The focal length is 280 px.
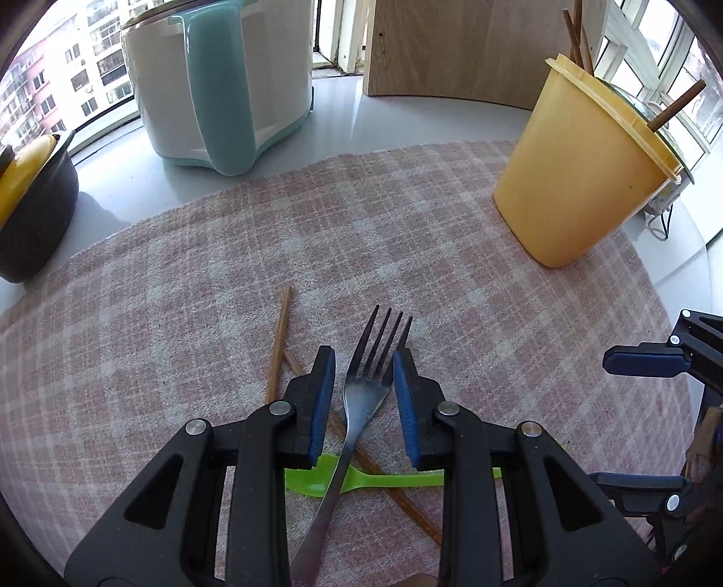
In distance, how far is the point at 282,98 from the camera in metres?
0.18

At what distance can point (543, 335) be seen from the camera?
164mm

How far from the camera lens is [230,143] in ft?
0.46

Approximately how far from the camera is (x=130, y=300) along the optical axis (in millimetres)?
136

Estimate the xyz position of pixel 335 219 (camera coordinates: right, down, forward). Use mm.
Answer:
(-18, -44, 183)

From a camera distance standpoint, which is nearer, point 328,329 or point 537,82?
point 328,329

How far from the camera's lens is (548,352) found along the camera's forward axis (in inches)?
6.25

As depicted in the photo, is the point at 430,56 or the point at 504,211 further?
the point at 430,56

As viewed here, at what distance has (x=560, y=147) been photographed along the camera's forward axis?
5.00 inches

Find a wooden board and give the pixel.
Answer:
[457, 50]

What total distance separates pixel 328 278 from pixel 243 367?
7.0 cm

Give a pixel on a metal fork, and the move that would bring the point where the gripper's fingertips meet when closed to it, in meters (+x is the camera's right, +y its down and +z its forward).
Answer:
(362,398), offset (0.000, 0.022, 0.002)

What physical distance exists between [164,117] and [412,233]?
212mm

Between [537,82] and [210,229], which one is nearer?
[210,229]

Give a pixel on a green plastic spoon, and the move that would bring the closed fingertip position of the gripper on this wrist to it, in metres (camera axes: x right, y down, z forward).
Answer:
(384,481), offset (0.011, 0.059, -0.022)

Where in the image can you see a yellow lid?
(24, 171)

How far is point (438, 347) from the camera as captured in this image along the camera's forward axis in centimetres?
15.2

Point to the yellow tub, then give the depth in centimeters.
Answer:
(583, 181), 12.2 centimeters

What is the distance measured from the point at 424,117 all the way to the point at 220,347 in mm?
305

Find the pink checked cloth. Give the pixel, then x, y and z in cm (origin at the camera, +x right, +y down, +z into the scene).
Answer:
[407,235], at (3.0, -3.3, 18.4)

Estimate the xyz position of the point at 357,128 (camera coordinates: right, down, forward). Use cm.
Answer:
(-0.5, -15.4, 24.3)

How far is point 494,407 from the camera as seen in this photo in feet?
0.46

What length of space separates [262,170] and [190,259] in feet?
0.30
